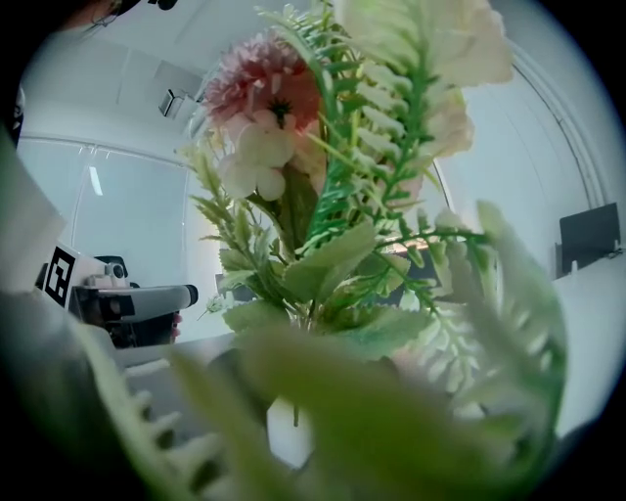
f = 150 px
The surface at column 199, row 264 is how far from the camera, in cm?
Around 139.5 centimetres
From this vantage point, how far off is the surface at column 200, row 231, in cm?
Around 144.3 centimetres
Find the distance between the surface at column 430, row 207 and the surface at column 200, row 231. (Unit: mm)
Around 2065 millimetres
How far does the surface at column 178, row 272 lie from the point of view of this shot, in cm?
Around 122.2 centimetres
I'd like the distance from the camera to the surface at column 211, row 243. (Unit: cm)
Around 153.0 centimetres
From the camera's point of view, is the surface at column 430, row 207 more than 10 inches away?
Yes
